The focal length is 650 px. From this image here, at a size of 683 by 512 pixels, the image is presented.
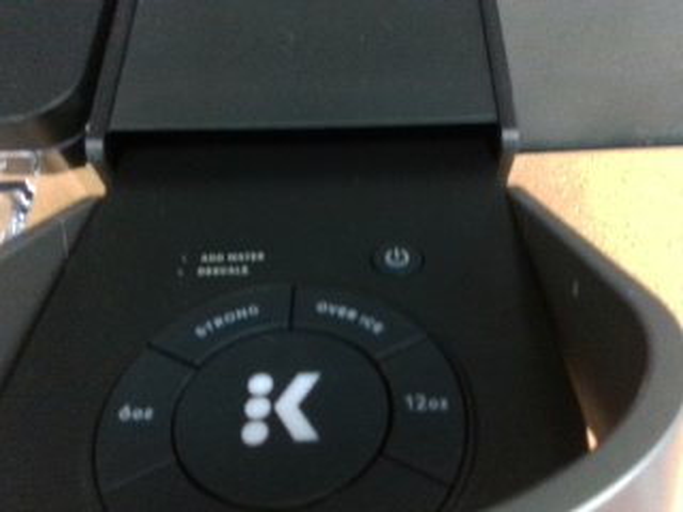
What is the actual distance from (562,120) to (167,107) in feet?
1.432

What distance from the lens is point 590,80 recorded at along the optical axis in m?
0.517

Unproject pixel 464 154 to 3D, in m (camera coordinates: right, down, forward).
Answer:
(0.030, -0.027, 0.174)

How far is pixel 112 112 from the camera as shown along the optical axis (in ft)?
0.610

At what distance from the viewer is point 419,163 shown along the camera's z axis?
172mm

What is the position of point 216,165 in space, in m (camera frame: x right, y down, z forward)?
(-0.036, -0.024, 0.174)

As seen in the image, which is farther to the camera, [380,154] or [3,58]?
[3,58]

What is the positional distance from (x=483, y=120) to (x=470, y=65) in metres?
0.022

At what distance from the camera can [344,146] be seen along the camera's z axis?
0.587ft

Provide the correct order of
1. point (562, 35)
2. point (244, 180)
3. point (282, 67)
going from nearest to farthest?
1. point (244, 180)
2. point (282, 67)
3. point (562, 35)

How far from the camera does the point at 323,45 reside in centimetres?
19.8

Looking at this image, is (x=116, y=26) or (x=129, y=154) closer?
(x=129, y=154)

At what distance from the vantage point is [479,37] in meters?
0.198

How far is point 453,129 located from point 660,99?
42.8 centimetres

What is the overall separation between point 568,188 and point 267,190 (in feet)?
1.386

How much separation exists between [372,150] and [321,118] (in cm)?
1.9

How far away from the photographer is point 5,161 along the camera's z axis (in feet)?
0.659

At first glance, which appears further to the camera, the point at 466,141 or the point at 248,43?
the point at 248,43

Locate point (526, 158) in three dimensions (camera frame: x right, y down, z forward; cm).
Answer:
(14.6, -8.1, 55.1)

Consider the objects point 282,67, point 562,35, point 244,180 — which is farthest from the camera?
point 562,35

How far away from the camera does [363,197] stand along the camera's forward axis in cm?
16.1

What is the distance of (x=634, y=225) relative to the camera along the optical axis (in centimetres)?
51.7

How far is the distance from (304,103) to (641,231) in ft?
1.335
